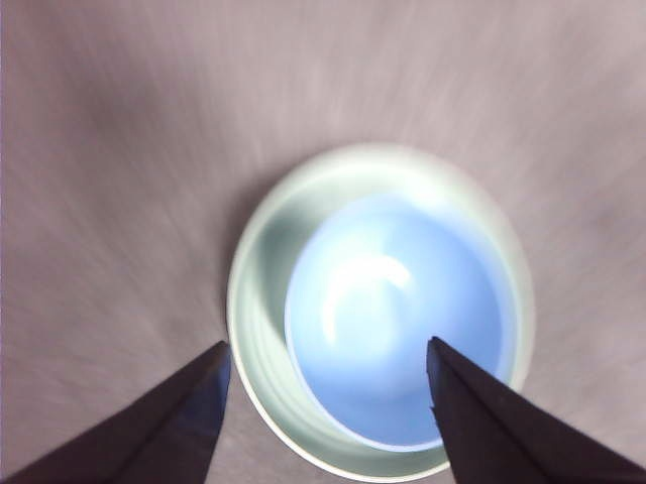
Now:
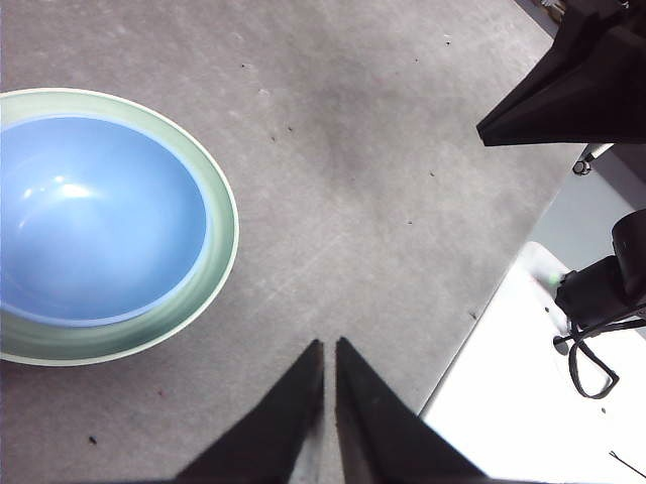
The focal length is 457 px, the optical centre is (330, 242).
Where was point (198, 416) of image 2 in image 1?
out of view
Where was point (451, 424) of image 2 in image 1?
out of view
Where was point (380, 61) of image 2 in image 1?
[601, 158]
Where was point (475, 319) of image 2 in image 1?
out of view
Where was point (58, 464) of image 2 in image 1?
out of view
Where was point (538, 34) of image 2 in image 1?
out of view
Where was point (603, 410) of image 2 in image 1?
out of view
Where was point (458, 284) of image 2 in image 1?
out of view
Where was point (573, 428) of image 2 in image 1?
out of view
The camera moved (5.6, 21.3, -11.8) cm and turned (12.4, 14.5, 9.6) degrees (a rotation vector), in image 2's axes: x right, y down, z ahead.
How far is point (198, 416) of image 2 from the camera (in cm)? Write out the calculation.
Match in image 1: out of view, so can't triangulate
Depth ≈ 29.2 cm
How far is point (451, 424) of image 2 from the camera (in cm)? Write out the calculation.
Match in image 1: out of view, so can't triangulate
Depth ≈ 36.9 cm
